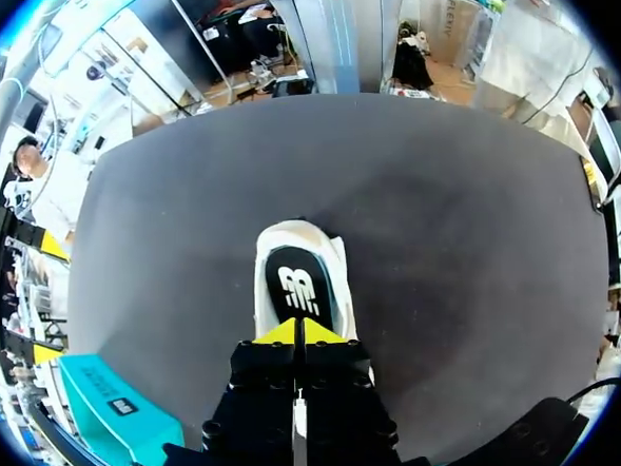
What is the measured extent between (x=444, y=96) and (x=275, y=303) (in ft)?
5.494

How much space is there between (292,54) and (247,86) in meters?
0.499

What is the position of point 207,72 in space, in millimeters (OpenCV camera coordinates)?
(-880, -1409, 1414)

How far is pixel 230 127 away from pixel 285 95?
0.753 metres

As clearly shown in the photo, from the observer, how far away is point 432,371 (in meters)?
0.219

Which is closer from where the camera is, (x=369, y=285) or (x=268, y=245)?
(x=268, y=245)

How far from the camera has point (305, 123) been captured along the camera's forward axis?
346 mm

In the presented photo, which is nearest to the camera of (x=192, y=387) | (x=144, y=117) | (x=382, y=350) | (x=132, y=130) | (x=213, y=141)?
(x=382, y=350)

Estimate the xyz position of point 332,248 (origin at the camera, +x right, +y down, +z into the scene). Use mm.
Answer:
(20, 14, 202)

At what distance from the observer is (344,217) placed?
293 mm

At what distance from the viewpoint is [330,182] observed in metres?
0.310

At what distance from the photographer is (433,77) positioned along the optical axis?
3.880 feet

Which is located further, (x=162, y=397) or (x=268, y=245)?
(x=162, y=397)

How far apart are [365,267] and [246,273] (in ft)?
0.530

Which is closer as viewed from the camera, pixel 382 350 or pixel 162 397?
pixel 382 350

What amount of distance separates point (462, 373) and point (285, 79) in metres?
1.294

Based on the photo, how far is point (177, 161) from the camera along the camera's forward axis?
1.274 ft

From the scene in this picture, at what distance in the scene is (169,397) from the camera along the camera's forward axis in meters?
0.267

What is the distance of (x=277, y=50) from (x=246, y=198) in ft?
6.150

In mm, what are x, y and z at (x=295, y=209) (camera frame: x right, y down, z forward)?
(-20, -33, 310)

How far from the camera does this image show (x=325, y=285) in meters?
0.203

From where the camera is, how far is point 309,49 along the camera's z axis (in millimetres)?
527

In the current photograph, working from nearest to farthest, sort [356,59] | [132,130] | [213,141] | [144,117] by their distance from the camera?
[213,141] → [356,59] → [132,130] → [144,117]
